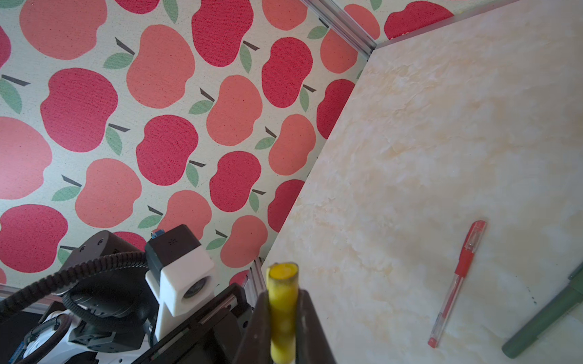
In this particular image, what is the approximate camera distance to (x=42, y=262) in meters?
0.567

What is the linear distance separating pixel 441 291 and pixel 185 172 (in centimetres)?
60.9

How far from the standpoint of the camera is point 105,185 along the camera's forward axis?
57.1cm

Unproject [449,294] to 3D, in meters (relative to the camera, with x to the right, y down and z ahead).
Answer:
(0.191, 0.127, 0.289)

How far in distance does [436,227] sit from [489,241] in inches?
2.35

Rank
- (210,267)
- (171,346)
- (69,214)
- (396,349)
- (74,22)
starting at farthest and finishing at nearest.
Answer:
(69,214) → (74,22) → (396,349) → (171,346) → (210,267)

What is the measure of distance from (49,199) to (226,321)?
661mm

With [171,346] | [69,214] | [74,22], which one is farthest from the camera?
[69,214]

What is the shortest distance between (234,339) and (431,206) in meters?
0.316

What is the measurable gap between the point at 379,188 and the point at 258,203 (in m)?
0.400

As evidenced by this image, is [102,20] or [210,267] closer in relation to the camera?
[210,267]

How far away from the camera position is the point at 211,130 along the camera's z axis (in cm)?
62.4

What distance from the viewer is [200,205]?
2.199ft

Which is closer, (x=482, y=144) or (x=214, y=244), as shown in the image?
(x=482, y=144)

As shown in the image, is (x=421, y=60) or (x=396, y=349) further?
(x=421, y=60)

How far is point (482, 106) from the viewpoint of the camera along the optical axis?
0.342m

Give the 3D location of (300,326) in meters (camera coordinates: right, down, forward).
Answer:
(0.003, 0.046, 0.079)

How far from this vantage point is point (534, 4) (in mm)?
337

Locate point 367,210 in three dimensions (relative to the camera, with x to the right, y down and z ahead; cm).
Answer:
(14.5, 5.1, 44.8)

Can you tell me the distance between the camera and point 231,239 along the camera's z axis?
28.84 inches

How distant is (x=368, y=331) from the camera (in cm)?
35.2

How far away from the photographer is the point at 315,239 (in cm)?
54.7

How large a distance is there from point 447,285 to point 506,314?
0.056 m
